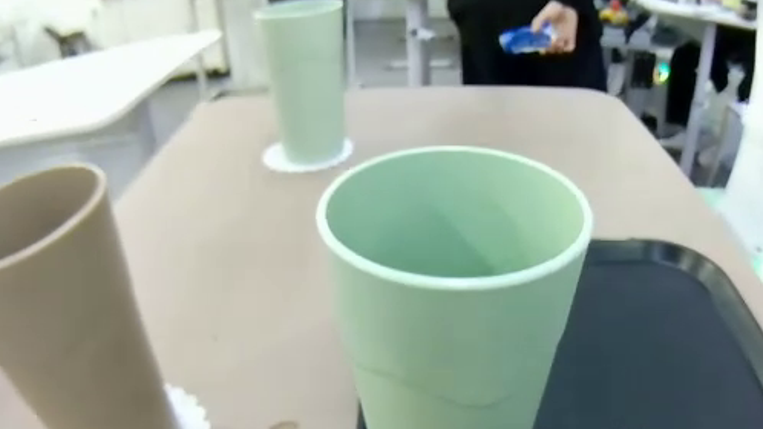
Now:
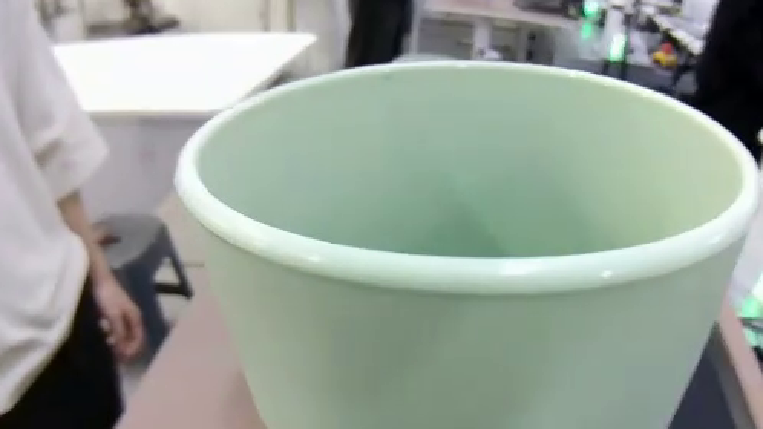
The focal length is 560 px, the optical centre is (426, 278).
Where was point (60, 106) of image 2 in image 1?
out of view
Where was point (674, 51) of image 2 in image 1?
[623, 8]
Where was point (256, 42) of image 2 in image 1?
[155, 47]
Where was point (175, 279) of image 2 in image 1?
hidden
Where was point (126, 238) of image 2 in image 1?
hidden
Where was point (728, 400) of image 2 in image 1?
out of view
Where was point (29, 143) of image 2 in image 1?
out of view
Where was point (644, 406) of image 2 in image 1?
on the gripper
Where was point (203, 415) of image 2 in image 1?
out of view
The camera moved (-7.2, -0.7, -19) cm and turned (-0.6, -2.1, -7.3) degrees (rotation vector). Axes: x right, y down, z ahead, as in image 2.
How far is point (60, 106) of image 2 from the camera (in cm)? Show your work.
In image 1: out of view, so can't triangulate
Estimated depth ≈ 59.4 cm
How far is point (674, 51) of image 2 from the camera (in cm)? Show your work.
In image 1: (623, 8)
Lens distortion: too large to triangulate
Estimated depth ≈ 201.5 cm
